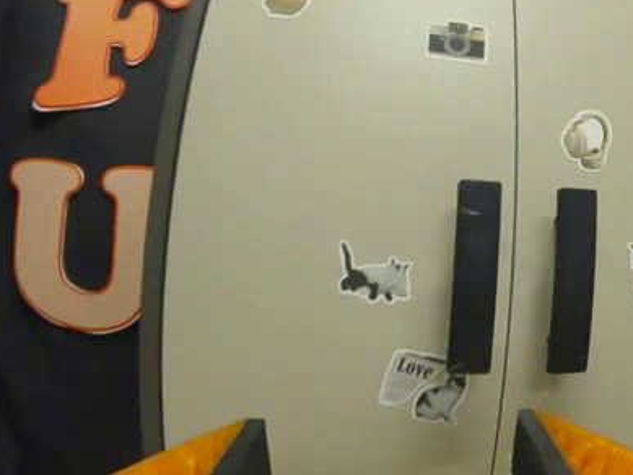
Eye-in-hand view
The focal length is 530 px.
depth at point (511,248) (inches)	14.4
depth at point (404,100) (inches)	15.0
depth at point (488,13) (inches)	14.9
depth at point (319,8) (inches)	15.5
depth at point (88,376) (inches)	35.2
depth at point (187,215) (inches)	15.4
